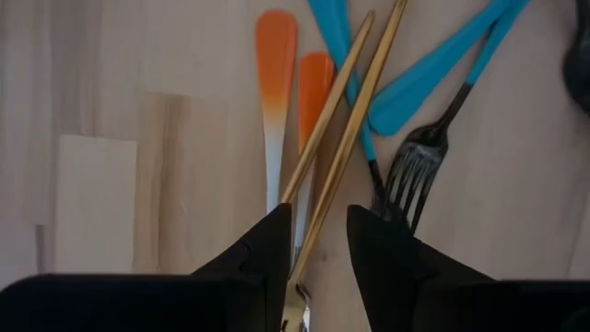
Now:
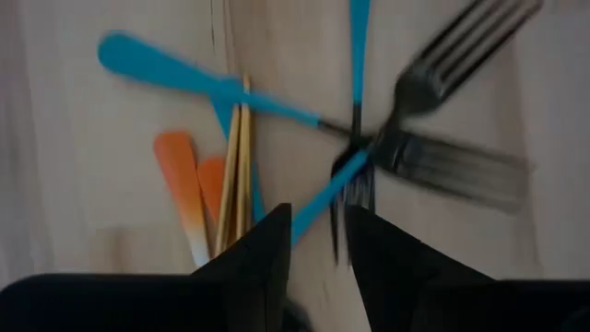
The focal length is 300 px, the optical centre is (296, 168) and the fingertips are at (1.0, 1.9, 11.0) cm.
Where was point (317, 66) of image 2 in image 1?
out of view
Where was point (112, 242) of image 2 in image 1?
[166, 112]
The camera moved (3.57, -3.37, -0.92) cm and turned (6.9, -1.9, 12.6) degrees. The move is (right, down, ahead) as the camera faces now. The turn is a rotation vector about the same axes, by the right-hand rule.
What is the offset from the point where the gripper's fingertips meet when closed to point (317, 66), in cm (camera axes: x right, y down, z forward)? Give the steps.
In image 1: out of view, so can't triangulate
Depth ≈ 14.7 cm
Right of the camera = (x − centre x) × depth / focal length = (317 − 296) × 14.7 / 300 = 1.0 cm
Down from the camera = (y − centre y) × depth / focal length = (66 − 168) × 14.7 / 300 = -5.0 cm
Offset = (right, down, depth) − fingertips = (1.0, -5.0, 14.7) − (1.0, 1.9, 11.0) = (0.0, -6.9, 3.7) cm
Between the fingers? no
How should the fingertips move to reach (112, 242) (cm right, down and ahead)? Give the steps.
In image 1: (166, 112)
Lens distortion: small
Corrected for the turn = (166, 112) rotated by (-6.9, 1.9, -12.6) degrees = (174, 177)
Parallax in y = 177 − 242 = -65 px
Pixels from centre = 177 − 168 = 9 px
Depth = (focal length × move down − pixels from centre × move ahead) / parallax = (300 × (-3.37) − 9 × (-0.92)) / (-65) = (-1011 − (-8.28)) / (-65) = -1002.72 / (-65) = 15.4 cm
Right of the camera ≈ -9.6 cm
Down from the camera ≈ 3.8 cm
Offset = (right, down, depth) − fingertips = (-9.6, 3.8, 15.4) − (1.0, 1.9, 11.0) = (-10.6, 1.9, 4.4) cm
Between the fingers? no
